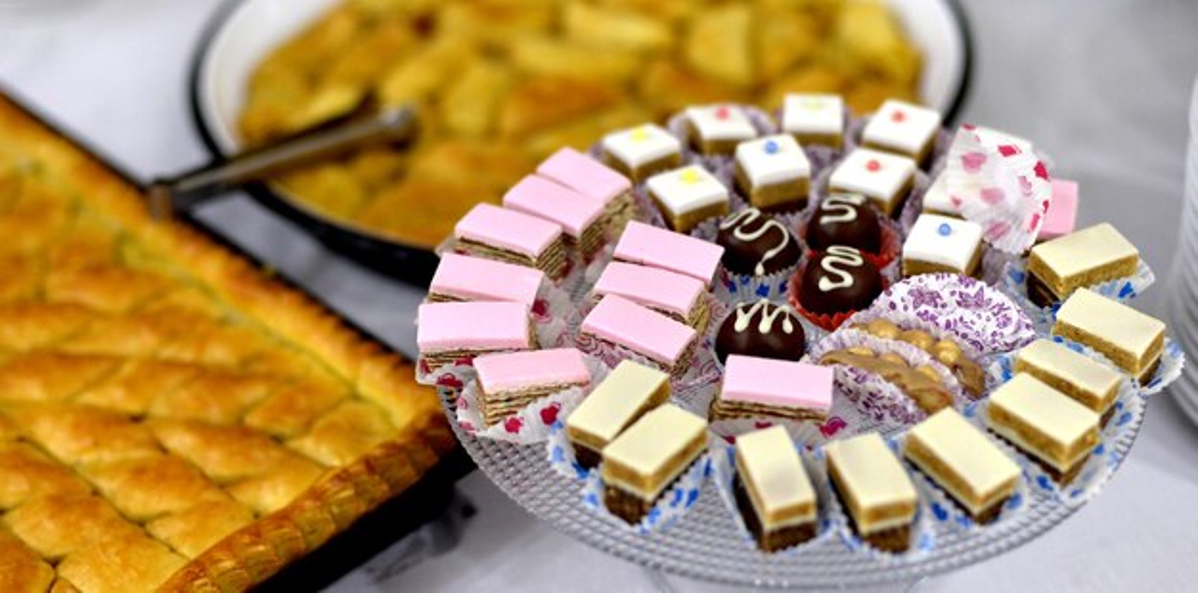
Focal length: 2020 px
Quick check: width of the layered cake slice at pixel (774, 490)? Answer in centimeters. 2.3 centimeters
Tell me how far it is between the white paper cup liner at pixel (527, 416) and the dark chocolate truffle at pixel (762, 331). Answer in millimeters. 84 millimeters
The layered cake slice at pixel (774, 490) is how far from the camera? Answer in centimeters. 61.3 centimeters
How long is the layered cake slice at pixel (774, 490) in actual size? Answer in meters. 0.036 meters
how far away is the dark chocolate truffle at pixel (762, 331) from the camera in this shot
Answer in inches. 26.5 inches
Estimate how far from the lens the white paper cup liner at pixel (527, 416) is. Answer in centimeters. 65.7 centimeters
